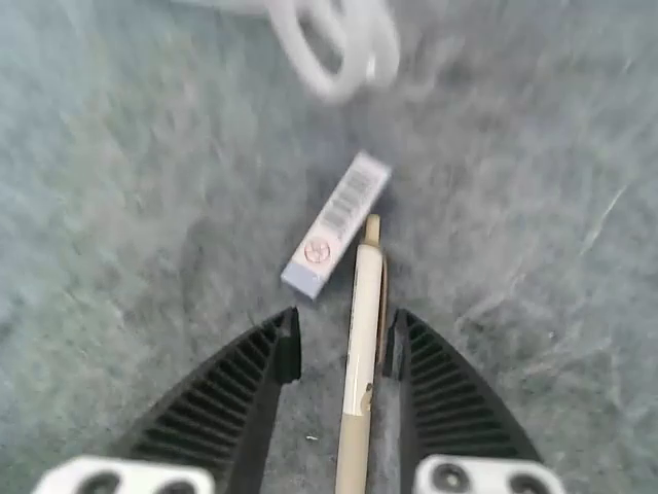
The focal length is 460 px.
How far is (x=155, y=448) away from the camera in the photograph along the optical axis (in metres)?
0.081

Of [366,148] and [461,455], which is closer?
[461,455]

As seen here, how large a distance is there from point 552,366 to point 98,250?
0.629ft

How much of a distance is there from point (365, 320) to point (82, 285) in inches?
4.71

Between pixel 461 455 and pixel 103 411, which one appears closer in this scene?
pixel 461 455

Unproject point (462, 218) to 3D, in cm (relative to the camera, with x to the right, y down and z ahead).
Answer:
(5.2, -1.2, 19.6)

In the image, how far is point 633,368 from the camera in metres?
0.181

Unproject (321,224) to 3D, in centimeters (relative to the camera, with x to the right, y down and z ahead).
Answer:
(-0.7, -0.9, 18.0)

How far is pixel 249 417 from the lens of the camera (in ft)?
0.307

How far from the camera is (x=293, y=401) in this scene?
0.182 metres

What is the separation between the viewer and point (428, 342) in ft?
0.395

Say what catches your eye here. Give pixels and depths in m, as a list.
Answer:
- beige pen (360, 329): 0.172 m
- white eraser (336, 225): 0.180 m

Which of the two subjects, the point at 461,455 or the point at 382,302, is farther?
the point at 382,302

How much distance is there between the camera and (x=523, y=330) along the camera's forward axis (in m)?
0.185

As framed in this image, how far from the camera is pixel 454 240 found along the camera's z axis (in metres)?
0.194

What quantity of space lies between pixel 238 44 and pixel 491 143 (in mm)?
125

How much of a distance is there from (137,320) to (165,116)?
91 mm

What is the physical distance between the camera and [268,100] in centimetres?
21.1
